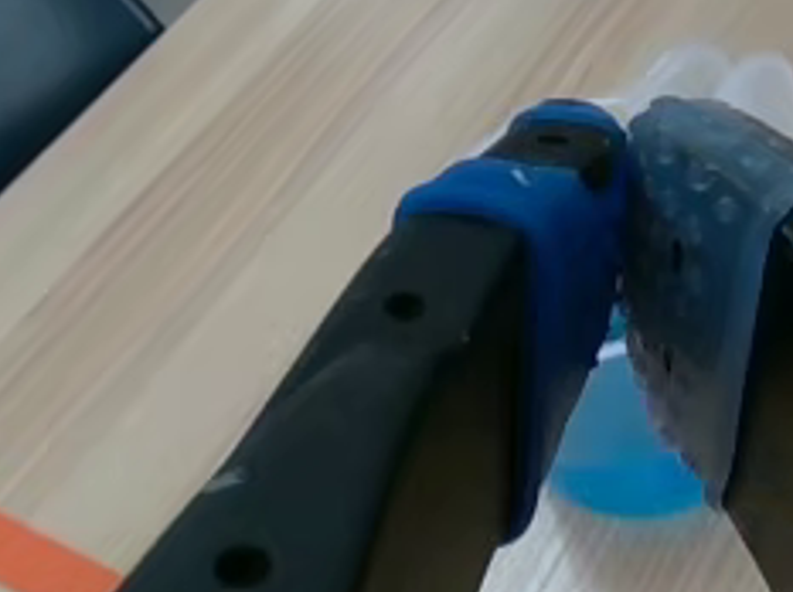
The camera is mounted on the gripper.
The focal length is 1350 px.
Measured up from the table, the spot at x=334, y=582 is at 26.2 centimeters.
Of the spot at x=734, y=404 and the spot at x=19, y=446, the spot at x=734, y=404 is higher.
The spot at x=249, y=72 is 0.0 centimeters above the table.
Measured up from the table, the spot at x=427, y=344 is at 25.6 centimeters.
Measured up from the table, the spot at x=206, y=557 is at 26.4 centimeters.
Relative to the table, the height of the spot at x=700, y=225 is 24.1 centimeters.
